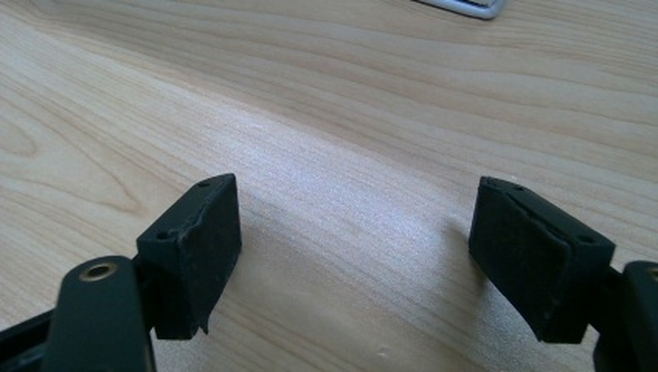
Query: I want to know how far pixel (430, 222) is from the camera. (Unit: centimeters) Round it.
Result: 11
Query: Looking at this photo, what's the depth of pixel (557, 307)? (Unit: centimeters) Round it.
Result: 6
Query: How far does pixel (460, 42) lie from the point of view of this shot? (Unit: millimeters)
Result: 148
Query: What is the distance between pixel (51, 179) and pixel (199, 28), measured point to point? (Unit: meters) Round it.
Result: 0.09
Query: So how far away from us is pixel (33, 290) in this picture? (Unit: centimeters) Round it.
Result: 10
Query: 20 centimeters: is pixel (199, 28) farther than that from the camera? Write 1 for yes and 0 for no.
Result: 0
